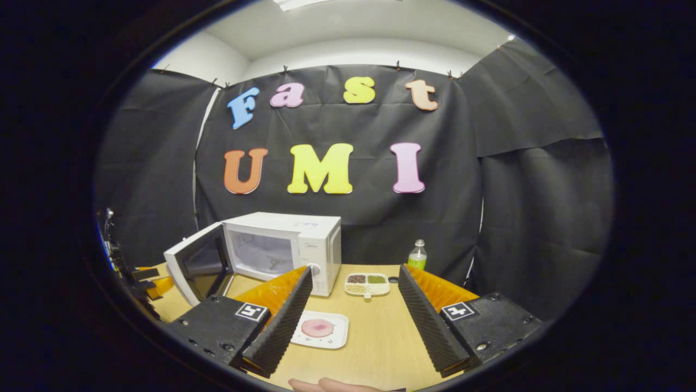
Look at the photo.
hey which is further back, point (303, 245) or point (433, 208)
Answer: Point (433, 208)
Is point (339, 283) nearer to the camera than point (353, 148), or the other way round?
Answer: Point (339, 283)
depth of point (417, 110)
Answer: 826 millimetres
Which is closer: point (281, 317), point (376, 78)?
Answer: Point (281, 317)
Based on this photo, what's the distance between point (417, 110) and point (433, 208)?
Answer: 631 millimetres
